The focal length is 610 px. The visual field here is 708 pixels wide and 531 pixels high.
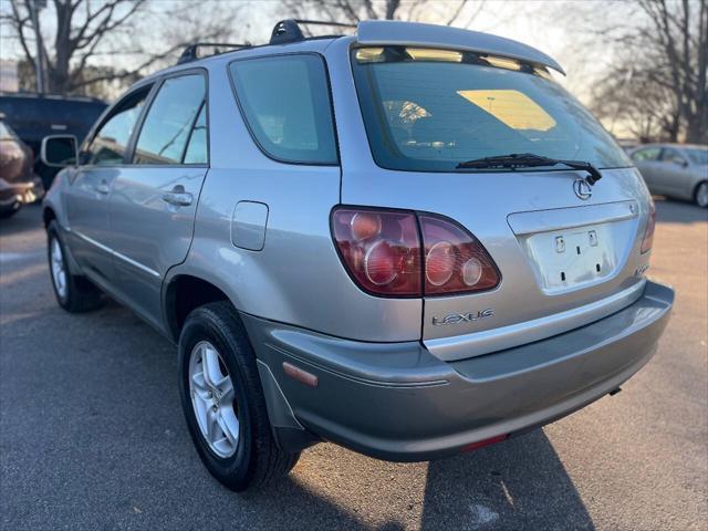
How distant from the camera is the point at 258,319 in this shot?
2.18 meters

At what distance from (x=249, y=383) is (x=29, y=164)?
816 centimetres

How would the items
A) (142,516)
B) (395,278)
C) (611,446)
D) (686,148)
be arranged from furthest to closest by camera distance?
(686,148)
(611,446)
(142,516)
(395,278)

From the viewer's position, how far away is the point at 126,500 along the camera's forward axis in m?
2.52

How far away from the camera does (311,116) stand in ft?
7.43

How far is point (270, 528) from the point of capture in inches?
93.6

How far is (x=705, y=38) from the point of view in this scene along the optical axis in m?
27.9

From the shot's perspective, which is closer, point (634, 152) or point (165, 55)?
point (634, 152)

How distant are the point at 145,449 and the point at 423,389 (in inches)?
66.2

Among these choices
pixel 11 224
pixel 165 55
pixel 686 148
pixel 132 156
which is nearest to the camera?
pixel 132 156

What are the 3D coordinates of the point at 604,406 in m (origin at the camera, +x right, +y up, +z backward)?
(1.40, -0.79, -3.42)

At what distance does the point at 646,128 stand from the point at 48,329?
5133 cm

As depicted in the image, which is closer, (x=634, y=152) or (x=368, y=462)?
(x=368, y=462)

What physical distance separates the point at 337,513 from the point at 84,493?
1071 mm

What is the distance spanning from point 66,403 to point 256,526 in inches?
61.5

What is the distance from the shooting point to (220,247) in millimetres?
2402

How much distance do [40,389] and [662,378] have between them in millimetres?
3749

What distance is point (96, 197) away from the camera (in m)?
3.82

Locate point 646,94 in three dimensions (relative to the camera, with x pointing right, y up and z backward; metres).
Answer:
(18.98, 11.09, -39.59)

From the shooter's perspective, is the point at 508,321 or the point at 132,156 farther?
the point at 132,156

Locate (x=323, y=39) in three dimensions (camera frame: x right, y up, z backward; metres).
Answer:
(-0.12, 0.89, -2.41)

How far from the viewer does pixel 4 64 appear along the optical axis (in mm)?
27422

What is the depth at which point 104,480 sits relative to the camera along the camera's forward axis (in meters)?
2.65
